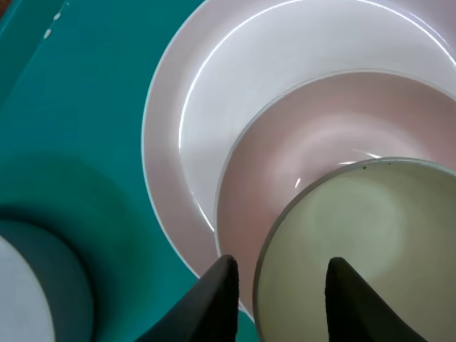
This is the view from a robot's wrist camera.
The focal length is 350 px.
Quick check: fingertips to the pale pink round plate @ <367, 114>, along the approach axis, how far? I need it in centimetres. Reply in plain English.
In the pointing direction, the distance still to close between the jaws and the pale pink round plate @ <367, 114> is 9.1 centimetres.

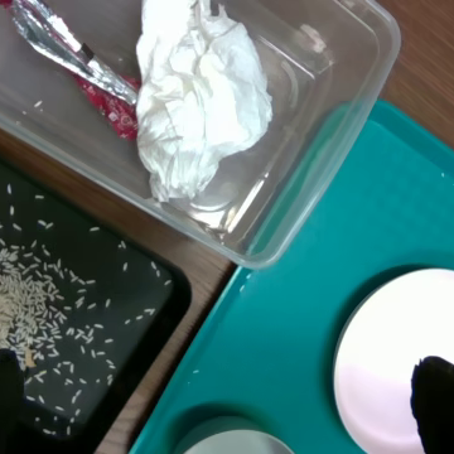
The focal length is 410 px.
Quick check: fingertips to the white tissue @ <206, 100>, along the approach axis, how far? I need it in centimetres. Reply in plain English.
In the pointing direction, the distance still to close between the jaws and the white tissue @ <206, 100> is 23.4 centimetres.

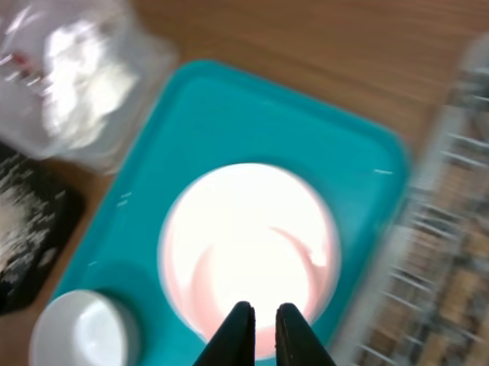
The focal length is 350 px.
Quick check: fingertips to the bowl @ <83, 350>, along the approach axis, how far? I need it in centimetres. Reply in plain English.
In the pointing direction, the distance still to close between the jaws and the bowl @ <83, 350> is 22.2 centimetres.

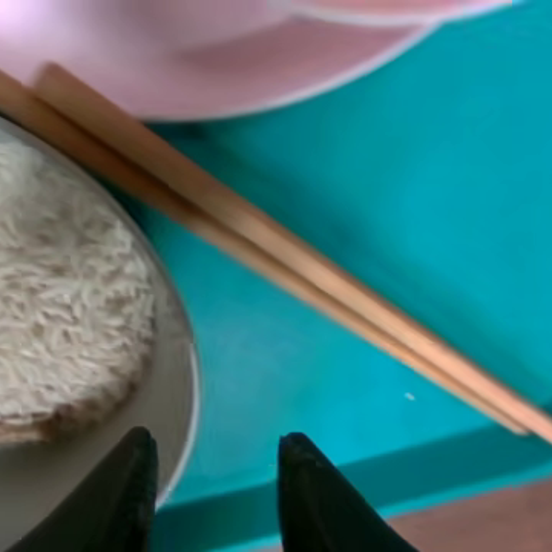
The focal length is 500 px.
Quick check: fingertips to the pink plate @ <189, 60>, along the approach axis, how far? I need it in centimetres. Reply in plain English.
In the pointing direction, the distance still to close between the jaws and the pink plate @ <189, 60> is 5.2 centimetres.

